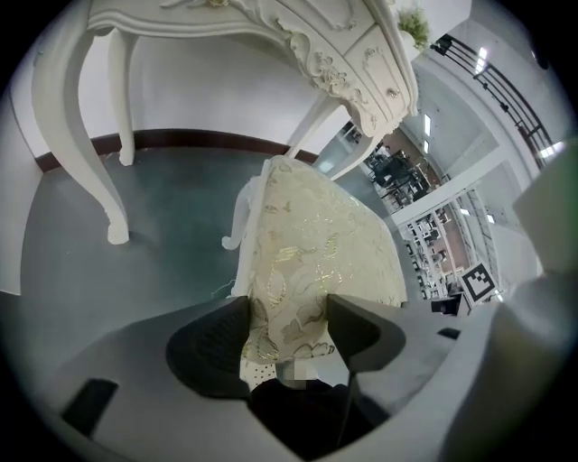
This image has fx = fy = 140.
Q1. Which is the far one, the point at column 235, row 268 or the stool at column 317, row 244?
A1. the point at column 235, row 268

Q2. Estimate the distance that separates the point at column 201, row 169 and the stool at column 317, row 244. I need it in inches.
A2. 27.3 inches

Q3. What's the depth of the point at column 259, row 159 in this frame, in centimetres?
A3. 80.3 centimetres

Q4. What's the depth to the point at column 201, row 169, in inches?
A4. 22.0 inches

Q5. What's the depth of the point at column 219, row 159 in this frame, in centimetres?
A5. 63.7 centimetres

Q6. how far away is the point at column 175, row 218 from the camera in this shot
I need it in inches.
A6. 16.7 inches

